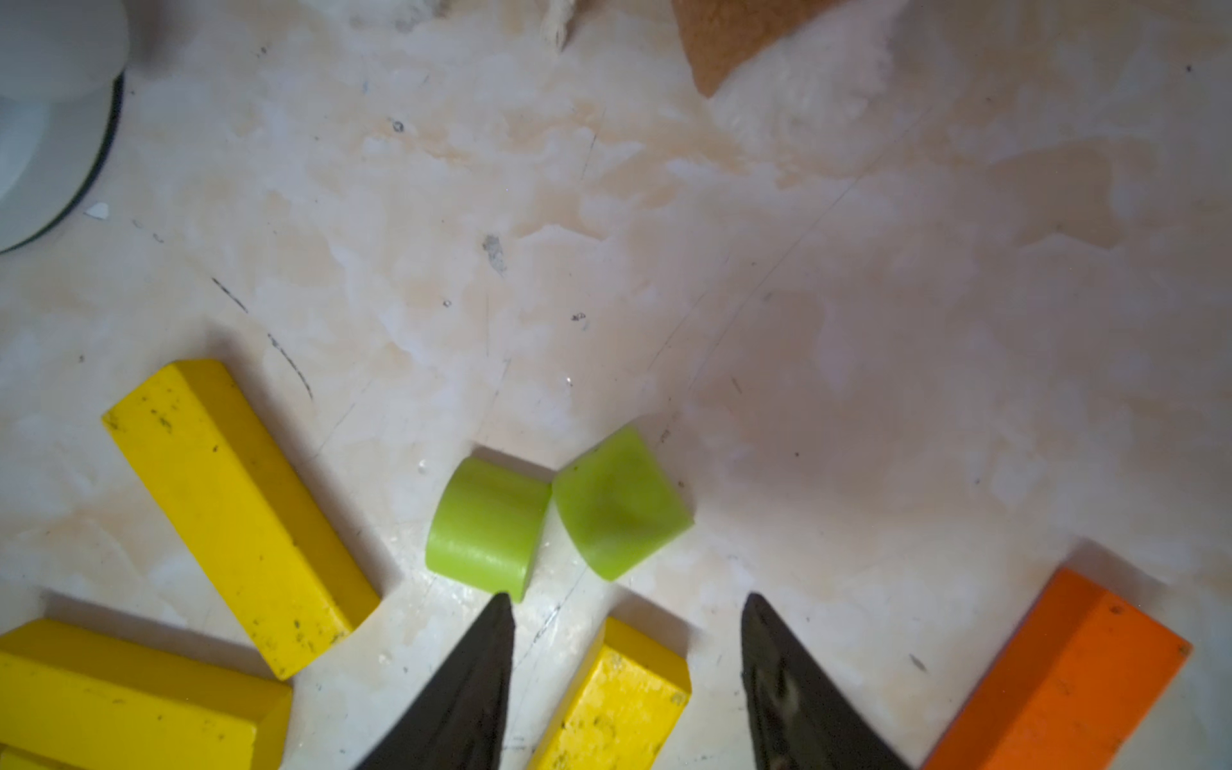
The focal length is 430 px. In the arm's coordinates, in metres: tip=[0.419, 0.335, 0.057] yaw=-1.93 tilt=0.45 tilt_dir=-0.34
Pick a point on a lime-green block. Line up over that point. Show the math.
Lime-green block: pixel (622, 509)
Spot straight below the gripper: (618, 567)
Error right in the image: about 0.001 m
Error up in the image: about 0.017 m
Image right, in the arm's axes = (cos(yaw), sin(yaw)) = (cos(-1.93), sin(-1.93)) = (-0.352, -0.936)
Image up, in the arm's axes = (-sin(yaw), cos(yaw)) = (0.936, -0.352)
Move = error right * image right + error up * image up = 0.001 * (-0.352, -0.936) + 0.017 * (0.936, -0.352) = (0.016, -0.007) m
New position = tip + move = (0.419, 0.335) + (0.016, -0.007) = (0.435, 0.328) m
Length of the move = sqrt(0.016^2 + (-0.007)^2) = 0.017 m
Lined up to begin with (within 0.02 m)? 0.017 < 0.02, so yes
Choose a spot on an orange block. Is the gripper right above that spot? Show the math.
Orange block: pixel (1075, 680)
Spot straight below the gripper: (618, 567)
Error right in the image: about 0.133 m
Error up in the image: about -0.031 m
Image right, in the arm's axes = (cos(yaw), sin(yaw)) = (cos(-1.93), sin(-1.93)) = (-0.352, -0.936)
Image up, in the arm's axes = (-sin(yaw), cos(yaw)) = (0.936, -0.352)
Move = error right * image right + error up * image up = 0.133 * (-0.352, -0.936) + (-0.031) * (0.936, -0.352) = (-0.076, -0.114) m
New position = tip + move = (0.419, 0.335) + (-0.076, -0.114) = (0.343, 0.221) m
Length of the move = sqrt((-0.076)^2 + (-0.114)^2) = 0.137 m
Lined up (within 0.02 m)? 0.137 >= 0.02, so no
